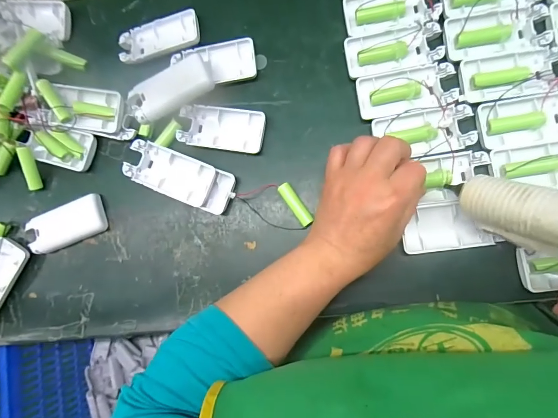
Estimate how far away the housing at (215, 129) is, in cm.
37.3
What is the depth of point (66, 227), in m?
0.377
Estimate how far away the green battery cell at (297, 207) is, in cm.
35.5
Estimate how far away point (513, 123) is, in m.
0.322
